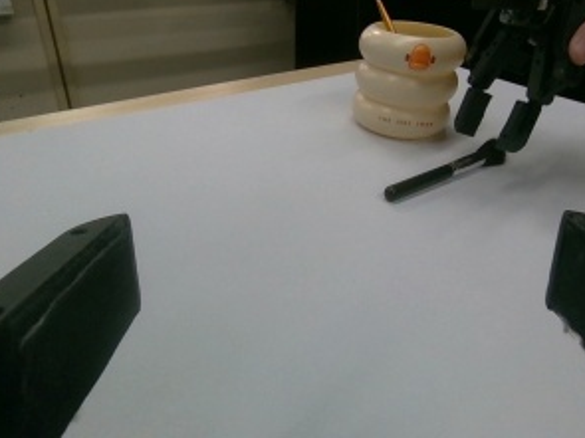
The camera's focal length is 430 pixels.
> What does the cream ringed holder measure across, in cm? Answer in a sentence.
Width-wise, the cream ringed holder comes in at 9.7 cm.
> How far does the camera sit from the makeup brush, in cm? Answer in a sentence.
From where the picture was taken, the makeup brush is about 35.5 cm away.
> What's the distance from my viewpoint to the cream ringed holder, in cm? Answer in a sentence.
The estimated depth of the cream ringed holder from the camera is 39.8 cm.
